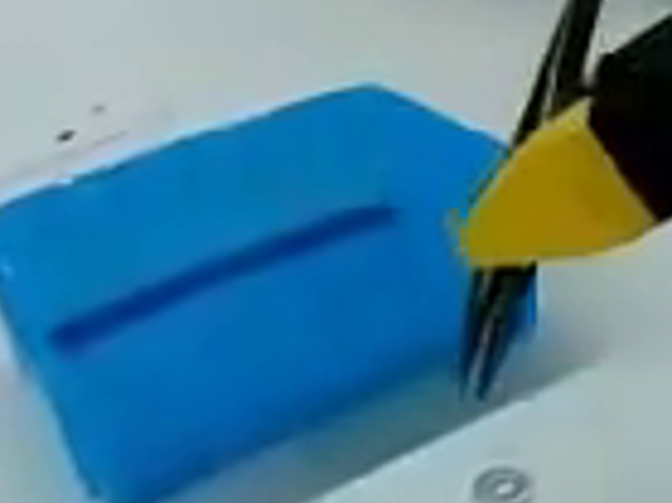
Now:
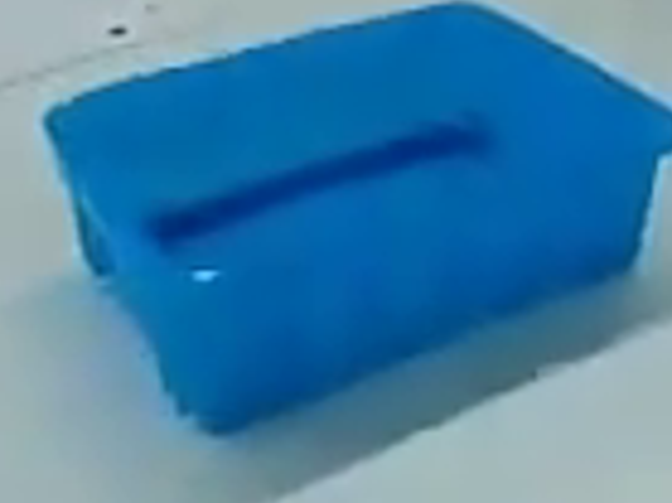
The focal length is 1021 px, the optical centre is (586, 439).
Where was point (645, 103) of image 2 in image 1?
hidden
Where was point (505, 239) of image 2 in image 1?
[395, 313]
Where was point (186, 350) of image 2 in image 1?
[96, 442]
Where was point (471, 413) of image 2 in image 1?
[368, 483]
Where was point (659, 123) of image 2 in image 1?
hidden
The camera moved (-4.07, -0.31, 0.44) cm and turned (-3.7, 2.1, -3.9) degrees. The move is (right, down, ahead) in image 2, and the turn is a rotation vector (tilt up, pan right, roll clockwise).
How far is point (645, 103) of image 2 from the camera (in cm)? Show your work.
Same point in image 1: hidden, so can't triangulate
Estimated depth ≈ 30.8 cm
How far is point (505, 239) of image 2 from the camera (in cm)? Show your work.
Same point in image 1: (395, 313)
Lens distortion: small
With the camera's turn undone = (395, 313) rotated by (3.7, -2.1, 3.9) degrees = (365, 230)
Parallax in x = 365 − 505 = -140 px
Pixels from centre = 365 − 586 = -221 px
Depth = (focal length × move right − pixels from centre × move ahead) ÷ parallax = (1021 × (-4.07) − (-221) × 0.44) ÷ (-140) = (-4155.47 − (-97.24)) ÷ (-140) = -4058.23 ÷ (-140) = 29.0 cm
